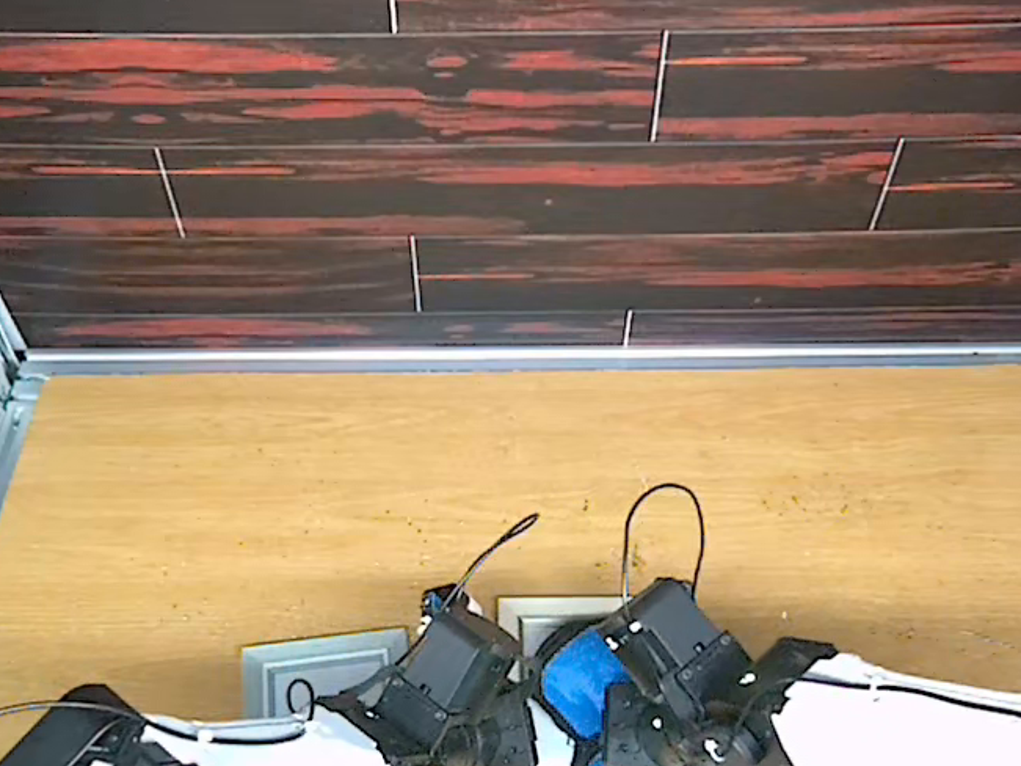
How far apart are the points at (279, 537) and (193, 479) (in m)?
0.12
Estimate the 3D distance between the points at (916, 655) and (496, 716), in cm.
40.0
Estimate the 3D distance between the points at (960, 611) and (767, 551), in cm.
17.7
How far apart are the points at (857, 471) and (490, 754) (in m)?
0.52
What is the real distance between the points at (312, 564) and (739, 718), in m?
0.52
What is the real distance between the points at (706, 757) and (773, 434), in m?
0.56
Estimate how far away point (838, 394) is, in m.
1.21
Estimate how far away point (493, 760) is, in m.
0.85
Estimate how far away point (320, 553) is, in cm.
108.4
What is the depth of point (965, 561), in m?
1.07
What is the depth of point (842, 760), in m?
0.62
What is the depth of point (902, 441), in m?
1.16
